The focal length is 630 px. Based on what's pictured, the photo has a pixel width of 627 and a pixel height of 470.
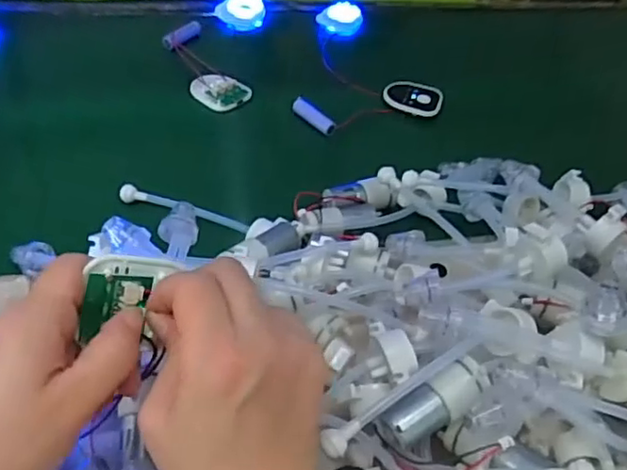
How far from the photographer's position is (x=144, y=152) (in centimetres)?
76.0

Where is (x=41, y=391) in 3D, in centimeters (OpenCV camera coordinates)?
(-10.1, 5.8, 23.1)

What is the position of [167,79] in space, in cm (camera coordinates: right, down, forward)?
(-17.6, -18.7, 75.0)

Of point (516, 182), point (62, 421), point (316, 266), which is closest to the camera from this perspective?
point (62, 421)

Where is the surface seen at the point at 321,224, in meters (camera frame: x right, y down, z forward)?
(0.006, -0.008, 0.476)

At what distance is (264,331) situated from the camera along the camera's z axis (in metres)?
0.248

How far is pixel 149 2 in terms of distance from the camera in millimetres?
735

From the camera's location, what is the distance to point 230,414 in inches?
9.01

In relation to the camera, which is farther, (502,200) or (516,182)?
(502,200)

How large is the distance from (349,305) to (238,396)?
0.582 ft

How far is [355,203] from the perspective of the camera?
19.87 inches

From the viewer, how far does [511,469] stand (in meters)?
0.322

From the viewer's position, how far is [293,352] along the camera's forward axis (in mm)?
255

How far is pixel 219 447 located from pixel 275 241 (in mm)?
215

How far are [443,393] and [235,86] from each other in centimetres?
40.4

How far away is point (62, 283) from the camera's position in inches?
10.26

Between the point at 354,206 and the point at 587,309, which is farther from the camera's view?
the point at 354,206

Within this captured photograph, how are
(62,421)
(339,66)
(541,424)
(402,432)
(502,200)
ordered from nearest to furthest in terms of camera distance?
(62,421), (402,432), (541,424), (502,200), (339,66)

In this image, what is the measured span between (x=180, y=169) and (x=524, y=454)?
561mm

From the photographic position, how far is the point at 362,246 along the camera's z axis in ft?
1.422

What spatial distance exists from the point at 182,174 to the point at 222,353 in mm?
574

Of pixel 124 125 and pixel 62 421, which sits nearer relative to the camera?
pixel 62 421

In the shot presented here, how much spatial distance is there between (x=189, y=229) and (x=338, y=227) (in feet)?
0.425
